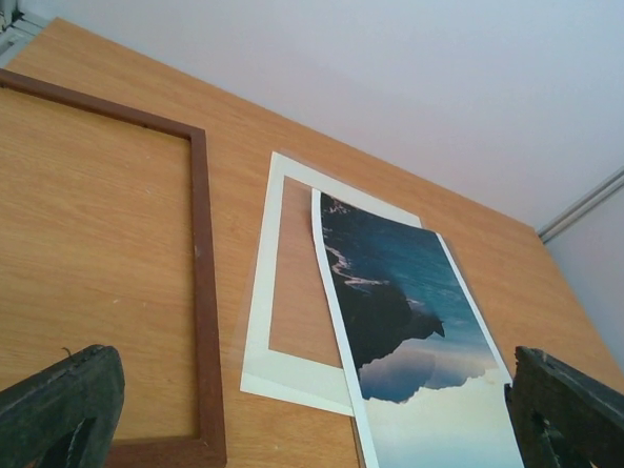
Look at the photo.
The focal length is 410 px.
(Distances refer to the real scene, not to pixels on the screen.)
Q1. Any idea how far the spot at (368,150) is from the spot at (427,123)? No need to be exact. Write numbers in words.
A1. Thirteen centimetres

Q2. What's the camera's distance to the spot at (427,123)? No need to be exact. Write numbers in words.
A2. Eighty-one centimetres

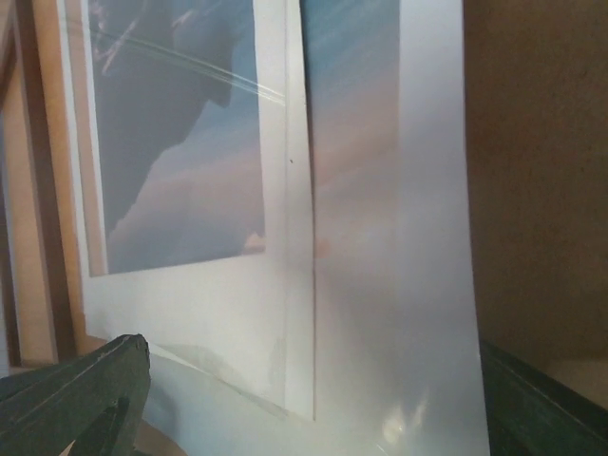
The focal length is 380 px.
Q3. Any idea how far the spot at (446,237) is from the spot at (257,237)? No need to be exact. Write numbers in words.
A3. Eight centimetres

Q4. What's the camera's distance to the spot at (257,237)? No need to be exact. Write numbers in words.
A4. Sixteen centimetres

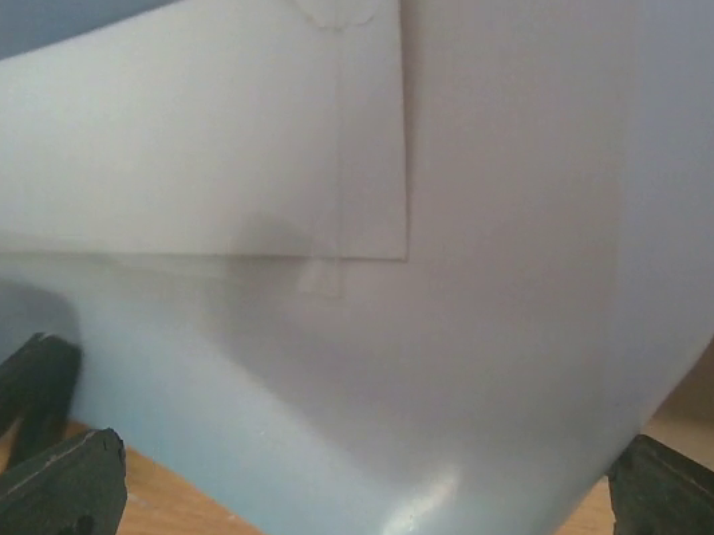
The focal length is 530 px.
Q5. Any idea how far the spot at (327,274) is from the spot at (490,195)? No need to be exact. Write numbers in words.
A5. Four centimetres

Q6. What's the camera's distance to the spot at (102,113)? No need to be exact. Write numbers in words.
A6. Thirteen centimetres

